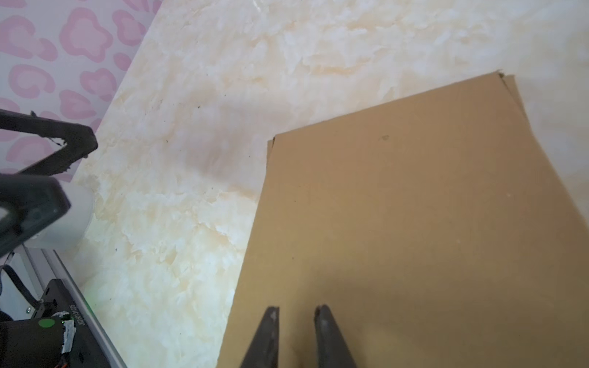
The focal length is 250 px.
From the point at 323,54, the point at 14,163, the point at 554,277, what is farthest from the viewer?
the point at 14,163

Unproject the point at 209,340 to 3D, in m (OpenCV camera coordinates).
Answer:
(-0.079, 0.136, 0.229)

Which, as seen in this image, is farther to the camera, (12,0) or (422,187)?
(12,0)

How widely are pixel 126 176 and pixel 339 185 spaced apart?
0.37 m

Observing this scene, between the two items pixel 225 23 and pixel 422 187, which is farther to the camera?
pixel 225 23

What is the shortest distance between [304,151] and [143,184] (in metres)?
0.29

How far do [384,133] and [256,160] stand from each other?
0.499 feet

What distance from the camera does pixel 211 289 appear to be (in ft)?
0.80

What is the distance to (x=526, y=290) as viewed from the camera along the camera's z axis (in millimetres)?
76

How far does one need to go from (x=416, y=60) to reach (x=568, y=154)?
4.72 inches

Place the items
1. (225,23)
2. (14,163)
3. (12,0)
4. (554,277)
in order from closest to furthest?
(554,277), (225,23), (12,0), (14,163)

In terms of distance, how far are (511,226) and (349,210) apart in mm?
61

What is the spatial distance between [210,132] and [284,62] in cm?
12.2

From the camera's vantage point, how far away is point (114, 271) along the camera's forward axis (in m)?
0.32

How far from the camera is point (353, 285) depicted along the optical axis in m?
0.10

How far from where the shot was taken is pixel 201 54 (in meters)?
0.37

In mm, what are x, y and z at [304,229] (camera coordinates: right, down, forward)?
(5, 22, 125)

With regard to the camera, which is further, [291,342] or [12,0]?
[12,0]

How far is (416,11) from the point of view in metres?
0.22

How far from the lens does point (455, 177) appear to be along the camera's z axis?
0.351 ft

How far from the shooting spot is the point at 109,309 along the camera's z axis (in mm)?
307

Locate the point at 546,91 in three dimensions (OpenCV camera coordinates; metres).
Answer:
(0.168, -0.058, 0.161)

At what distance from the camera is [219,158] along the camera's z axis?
0.29 m
